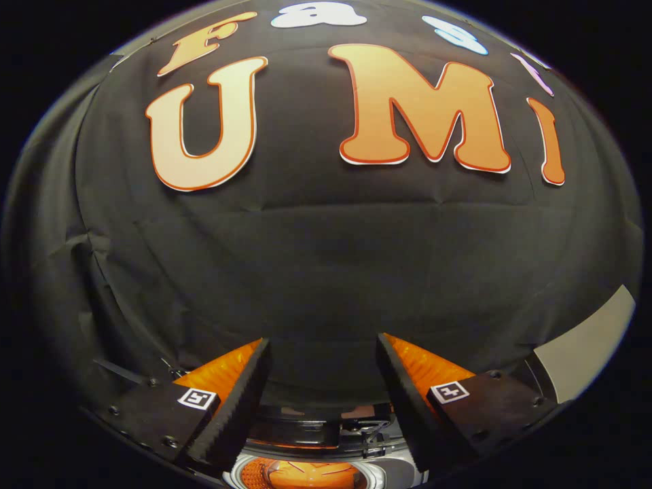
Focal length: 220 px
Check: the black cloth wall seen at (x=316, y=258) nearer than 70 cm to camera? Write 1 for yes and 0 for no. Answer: 1
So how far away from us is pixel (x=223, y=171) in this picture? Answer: I'd estimate 40.6 cm.
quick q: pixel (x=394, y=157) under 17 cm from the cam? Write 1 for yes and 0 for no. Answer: 0
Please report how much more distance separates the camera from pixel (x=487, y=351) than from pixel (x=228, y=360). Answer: Pixel (x=487, y=351) is farther by 51.8 cm.
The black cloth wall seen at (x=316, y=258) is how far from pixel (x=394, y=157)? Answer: Best guess: 29.0 cm.
